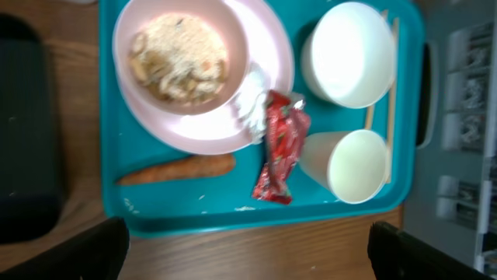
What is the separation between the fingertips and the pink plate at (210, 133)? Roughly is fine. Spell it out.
Twenty centimetres.

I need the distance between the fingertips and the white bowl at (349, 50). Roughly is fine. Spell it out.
Thirty-one centimetres.

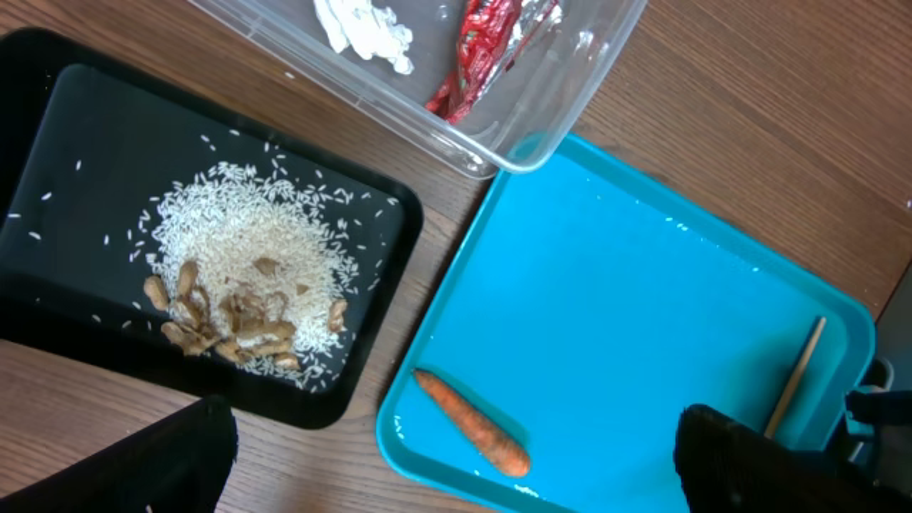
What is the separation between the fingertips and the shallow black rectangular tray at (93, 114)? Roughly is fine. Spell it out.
Thirty-five centimetres.

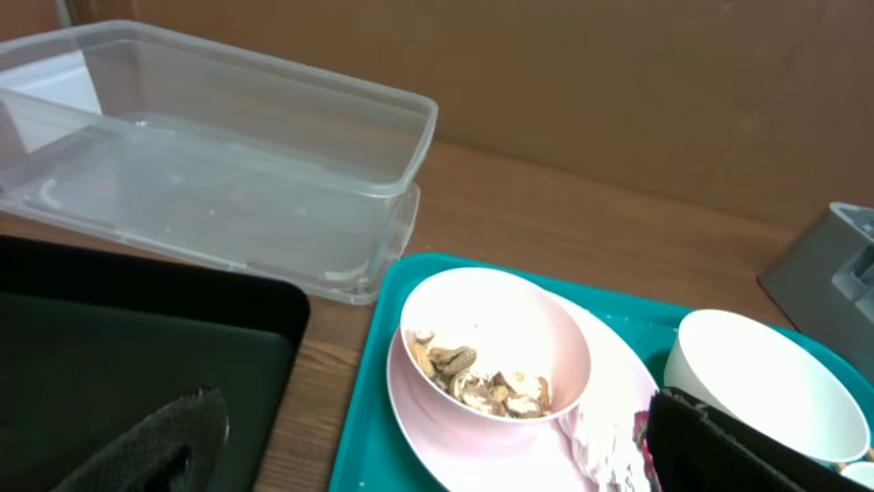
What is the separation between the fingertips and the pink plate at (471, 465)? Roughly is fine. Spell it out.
Seventeen centimetres.

